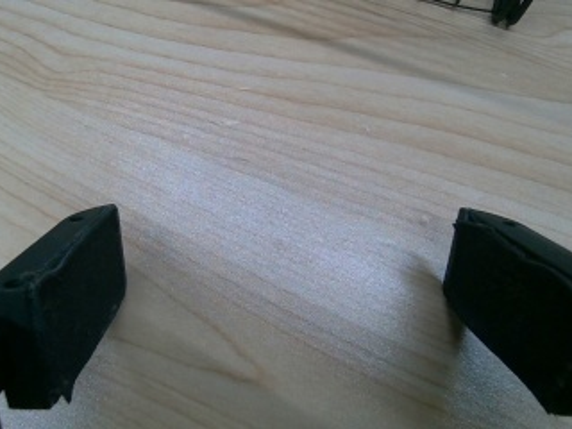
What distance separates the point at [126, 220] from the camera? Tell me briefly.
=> Around 11 centimeters.
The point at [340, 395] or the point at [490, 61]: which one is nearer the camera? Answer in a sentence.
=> The point at [340, 395] is closest.
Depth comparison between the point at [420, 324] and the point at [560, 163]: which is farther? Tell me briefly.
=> The point at [560, 163], by depth.
